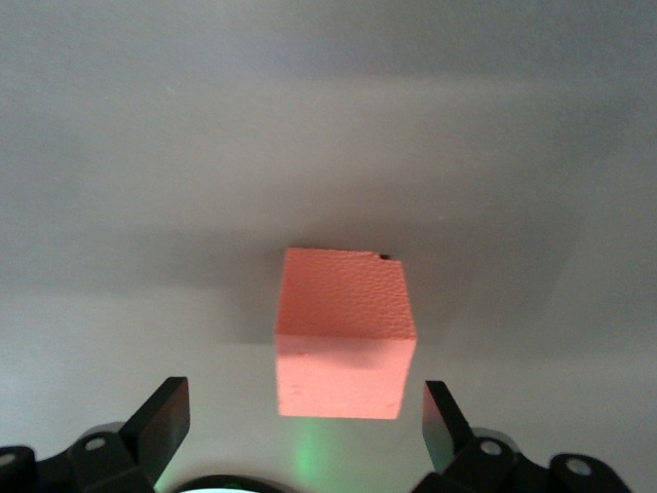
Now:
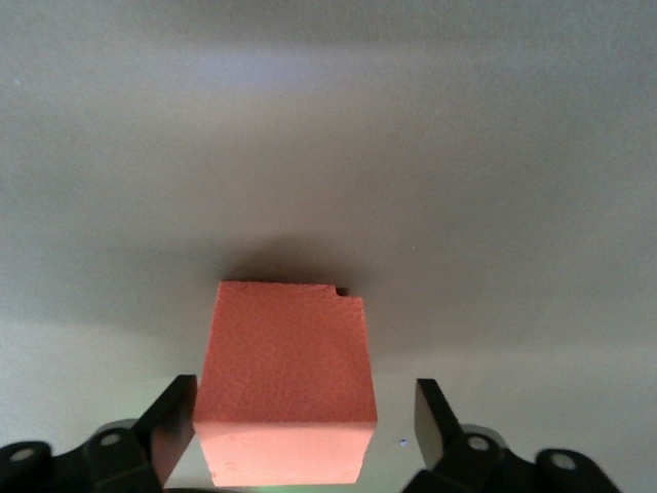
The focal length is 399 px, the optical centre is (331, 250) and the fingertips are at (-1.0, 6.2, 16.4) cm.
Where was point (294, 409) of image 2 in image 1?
[351, 329]
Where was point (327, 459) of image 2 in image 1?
[375, 385]
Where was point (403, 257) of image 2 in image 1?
[434, 227]
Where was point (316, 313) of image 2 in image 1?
[365, 270]
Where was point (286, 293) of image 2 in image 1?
[341, 256]
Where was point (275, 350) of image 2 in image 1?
[334, 293]
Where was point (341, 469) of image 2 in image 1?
[385, 399]
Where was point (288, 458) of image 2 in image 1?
[343, 380]
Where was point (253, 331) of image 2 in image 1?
[316, 280]
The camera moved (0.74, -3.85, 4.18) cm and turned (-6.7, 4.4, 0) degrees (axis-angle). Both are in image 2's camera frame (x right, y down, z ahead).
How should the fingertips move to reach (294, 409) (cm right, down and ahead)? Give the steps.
In image 1: (351, 329)
Lens distortion: small
Corrected for the turn = (351, 329) rotated by (6.7, -4.4, 0) degrees = (320, 281)
Parallax in y = 281 - 409 = -128 px
Pixels from centre = 281 - 250 = 31 px
Depth = (focal length · move down - pixels from centre · move ahead) / parallax = (399 · (-3.85) - 31 · 4.18) / (-128) = (-1536.15 - 129.58) / (-128) = -1665.73 / (-128) = 13.0 cm
Right of the camera = (x - centre x) · depth / focal length = (294 - 331) · 13.0 / 399 = -1.2 cm
Down from the camera = (y - centre y) · depth / focal length = (409 - 250) · 13.0 / 399 = 5.2 cm
From the fingertips = (right, down, depth) - fingertips = (-1.2, 5.2, 13.0) - (-1.0, 6.2, 16.4) = (-0.2, -1.0, -3.4) cm
Between the fingers? maybe
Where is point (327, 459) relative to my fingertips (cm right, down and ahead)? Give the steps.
In image 1: (375, 385)
Lens distortion: small
Corrected for the turn = (375, 385) rotated by (6.7, -4.4, 0) degrees = (343, 334)
Parallax in y = 334 - 459 = -125 px
Pixels from centre = 334 - 250 = 84 px
Depth = (focal length · move down - pixels from centre · move ahead) / parallax = (399 · (-3.85) - 84 · 4.18) / (-125) = (-1536.15 - 351.12) / (-125) = -1887.27 / (-125) = 15.1 cm
Right of the camera = (x - centre x) · depth / focal length = (327 - 331) · 15.1 / 399 = -0.2 cm
Down from the camera = (y - centre y) · depth / focal length = (459 - 250) · 15.1 / 399 = 7.9 cm
From the fingertips = (right, down, depth) - fingertips = (-0.2, 7.9, 15.1) - (-1.0, 6.2, 16.4) = (0.8, 1.7, -1.3) cm
Between the fingers? maybe
